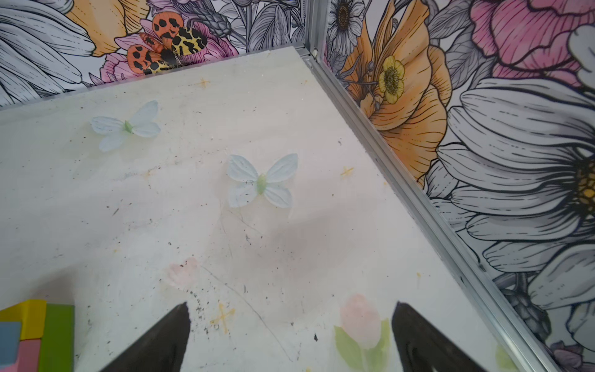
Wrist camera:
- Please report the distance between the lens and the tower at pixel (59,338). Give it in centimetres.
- 18.9 centimetres
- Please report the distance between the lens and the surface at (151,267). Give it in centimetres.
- 23.7 centimetres
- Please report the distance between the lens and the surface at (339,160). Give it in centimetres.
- 31.0 centimetres
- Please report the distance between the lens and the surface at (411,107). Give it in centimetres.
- 31.6 centimetres
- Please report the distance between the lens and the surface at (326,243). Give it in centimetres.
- 25.3 centimetres
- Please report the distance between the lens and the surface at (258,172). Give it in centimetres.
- 29.8 centimetres
